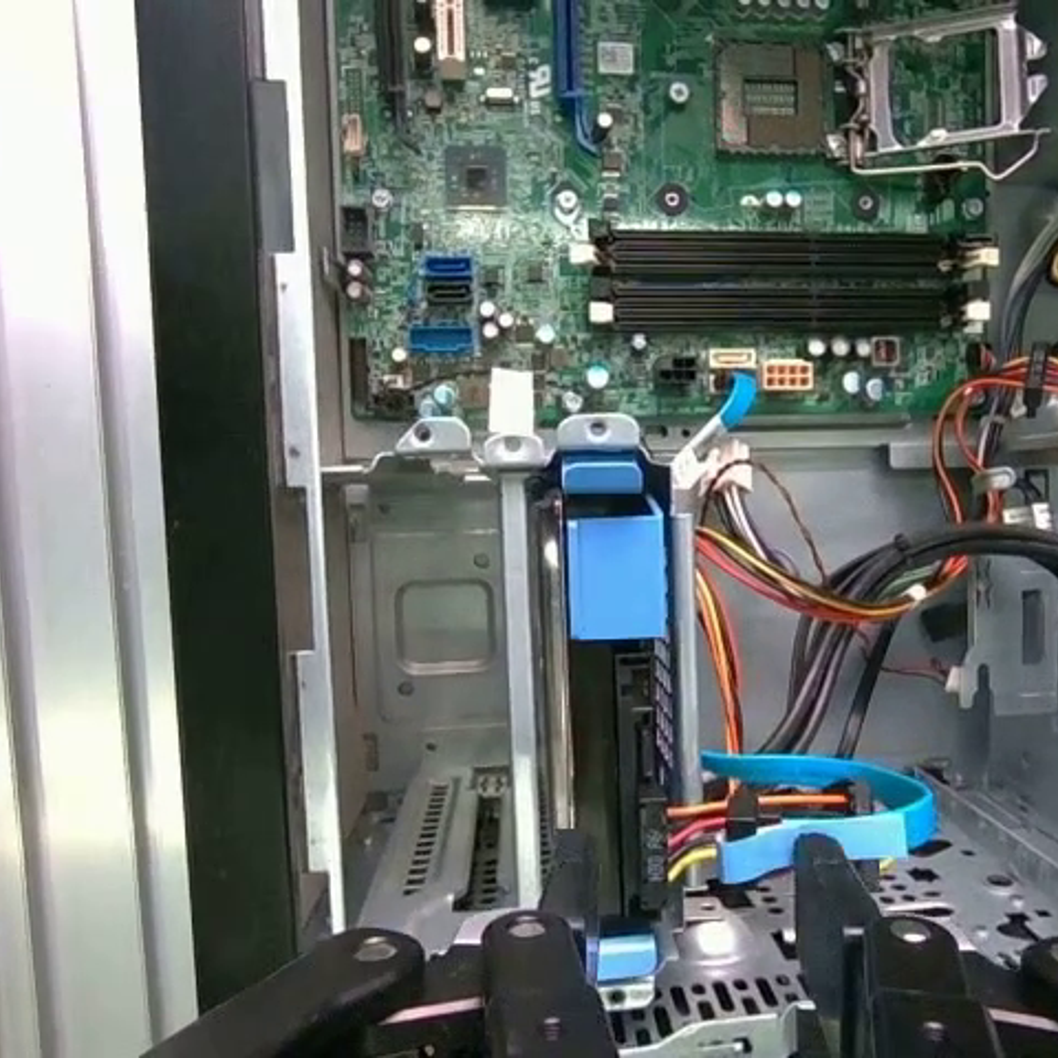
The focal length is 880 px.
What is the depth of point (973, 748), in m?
0.38
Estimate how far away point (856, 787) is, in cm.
21.7
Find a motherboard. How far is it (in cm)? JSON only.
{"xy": [605, 197], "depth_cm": 33.0}
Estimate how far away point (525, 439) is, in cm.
18.7
